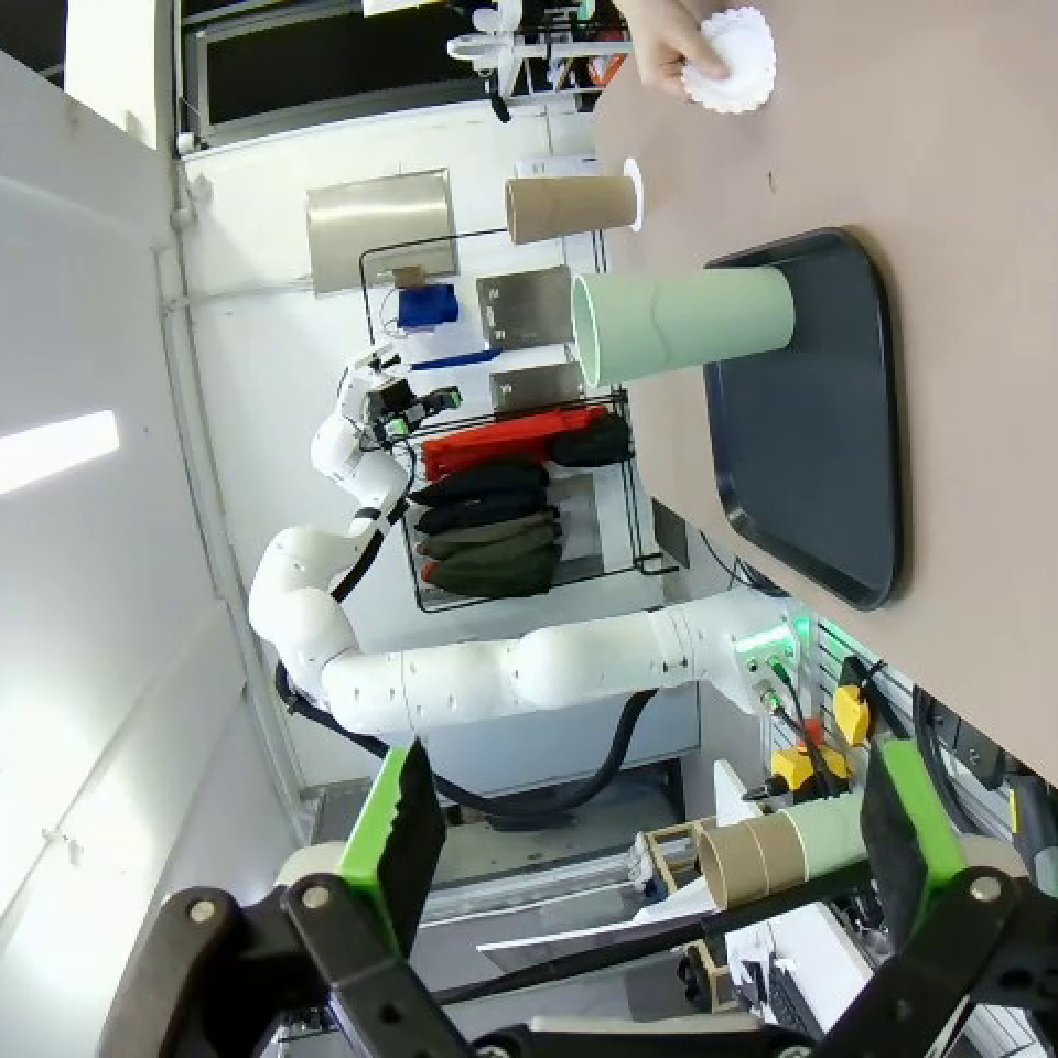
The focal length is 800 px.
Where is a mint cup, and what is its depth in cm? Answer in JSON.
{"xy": [640, 325], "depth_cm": 54.3}
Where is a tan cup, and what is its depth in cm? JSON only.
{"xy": [552, 208], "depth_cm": 89.7}
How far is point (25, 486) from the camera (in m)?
2.070
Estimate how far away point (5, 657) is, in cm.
182.6
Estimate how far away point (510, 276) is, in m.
4.106
